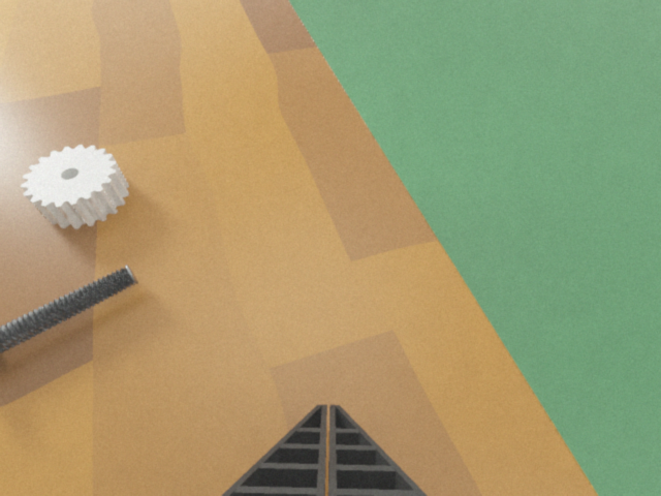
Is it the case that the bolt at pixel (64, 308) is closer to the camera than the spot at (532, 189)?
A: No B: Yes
B: Yes
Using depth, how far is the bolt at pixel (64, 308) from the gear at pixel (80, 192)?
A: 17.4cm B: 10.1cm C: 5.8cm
C: 5.8cm
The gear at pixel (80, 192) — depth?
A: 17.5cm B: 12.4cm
A: 17.5cm
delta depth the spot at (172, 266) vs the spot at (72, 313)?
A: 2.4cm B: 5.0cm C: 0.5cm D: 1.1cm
A: 2.4cm
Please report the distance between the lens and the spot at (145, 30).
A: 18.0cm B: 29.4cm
B: 29.4cm
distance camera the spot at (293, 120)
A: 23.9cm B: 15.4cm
A: 23.9cm
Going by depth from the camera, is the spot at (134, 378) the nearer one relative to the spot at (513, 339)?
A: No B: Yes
B: Yes
